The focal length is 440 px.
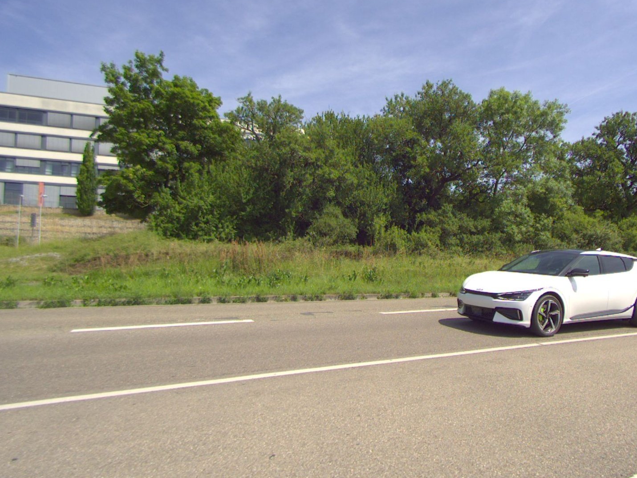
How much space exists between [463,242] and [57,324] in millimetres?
20986

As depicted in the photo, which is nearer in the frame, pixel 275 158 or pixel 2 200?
pixel 275 158

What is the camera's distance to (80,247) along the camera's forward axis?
21.7m

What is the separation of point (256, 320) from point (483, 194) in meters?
25.6

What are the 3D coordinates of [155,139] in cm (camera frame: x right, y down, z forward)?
(-1028, -603, 2901)

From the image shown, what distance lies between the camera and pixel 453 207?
28472mm

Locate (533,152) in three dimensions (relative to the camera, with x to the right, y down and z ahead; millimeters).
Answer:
(16316, -6341, 31971)

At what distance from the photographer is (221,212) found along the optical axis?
26.7 metres

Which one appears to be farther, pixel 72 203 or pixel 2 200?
pixel 72 203

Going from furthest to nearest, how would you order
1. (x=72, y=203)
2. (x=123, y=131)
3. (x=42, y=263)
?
1. (x=72, y=203)
2. (x=123, y=131)
3. (x=42, y=263)

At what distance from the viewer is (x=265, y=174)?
88.3ft

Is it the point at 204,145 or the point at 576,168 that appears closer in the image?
the point at 204,145

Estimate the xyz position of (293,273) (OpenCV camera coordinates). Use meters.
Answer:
(-0.83, 1.14, 15.09)

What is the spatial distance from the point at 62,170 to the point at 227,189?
6588cm

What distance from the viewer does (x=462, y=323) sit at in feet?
27.2

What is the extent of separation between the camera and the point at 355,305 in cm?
1105

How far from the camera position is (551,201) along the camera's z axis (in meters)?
27.4

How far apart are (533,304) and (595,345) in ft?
4.19

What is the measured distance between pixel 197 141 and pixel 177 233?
7.67 meters

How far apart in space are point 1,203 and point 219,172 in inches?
2522

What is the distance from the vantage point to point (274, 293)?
483 inches

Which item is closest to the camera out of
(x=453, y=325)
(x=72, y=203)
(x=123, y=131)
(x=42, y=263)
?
(x=453, y=325)

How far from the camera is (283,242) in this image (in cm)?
2390
